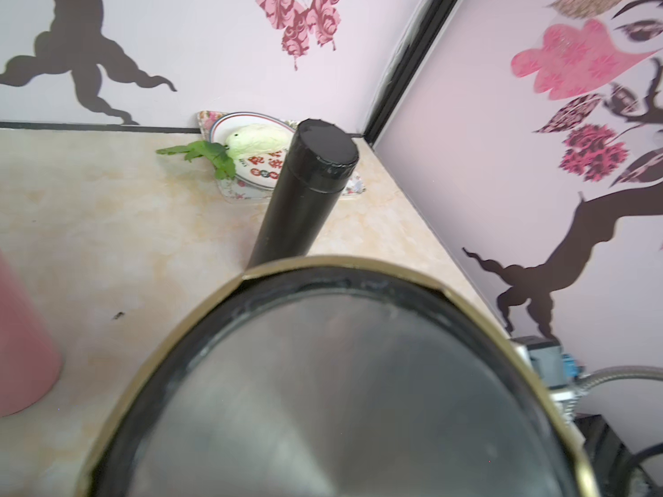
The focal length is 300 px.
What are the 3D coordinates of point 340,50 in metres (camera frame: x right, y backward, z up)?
(0.019, -0.614, 0.389)

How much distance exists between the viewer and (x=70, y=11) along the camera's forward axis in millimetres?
365

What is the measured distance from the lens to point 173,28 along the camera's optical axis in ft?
1.43

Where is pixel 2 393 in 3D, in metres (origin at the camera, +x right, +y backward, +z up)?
(-0.244, -0.221, -0.100)

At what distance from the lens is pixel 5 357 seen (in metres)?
0.20

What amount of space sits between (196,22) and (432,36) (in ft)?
1.57

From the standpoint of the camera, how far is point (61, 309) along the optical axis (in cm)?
30.1

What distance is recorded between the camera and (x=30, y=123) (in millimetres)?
412

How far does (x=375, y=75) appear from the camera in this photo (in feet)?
2.33

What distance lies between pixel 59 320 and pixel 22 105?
320 mm

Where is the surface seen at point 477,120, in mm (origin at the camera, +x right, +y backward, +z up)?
(304, -619, 251)

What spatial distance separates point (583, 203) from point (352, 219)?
392 millimetres

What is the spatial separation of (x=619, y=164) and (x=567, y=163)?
0.07m

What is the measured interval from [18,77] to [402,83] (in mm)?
693

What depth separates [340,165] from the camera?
255mm

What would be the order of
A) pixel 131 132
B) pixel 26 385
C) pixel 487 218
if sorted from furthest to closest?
1. pixel 487 218
2. pixel 131 132
3. pixel 26 385

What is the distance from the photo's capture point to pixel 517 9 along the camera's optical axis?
20.78 inches

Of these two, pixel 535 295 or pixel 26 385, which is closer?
pixel 26 385

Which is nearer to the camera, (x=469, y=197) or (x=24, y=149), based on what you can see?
(x=24, y=149)

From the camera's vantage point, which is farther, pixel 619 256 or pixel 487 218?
pixel 487 218

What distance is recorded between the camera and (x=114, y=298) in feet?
1.07

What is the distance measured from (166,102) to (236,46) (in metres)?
0.15

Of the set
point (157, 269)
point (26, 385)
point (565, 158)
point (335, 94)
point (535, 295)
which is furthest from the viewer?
point (335, 94)
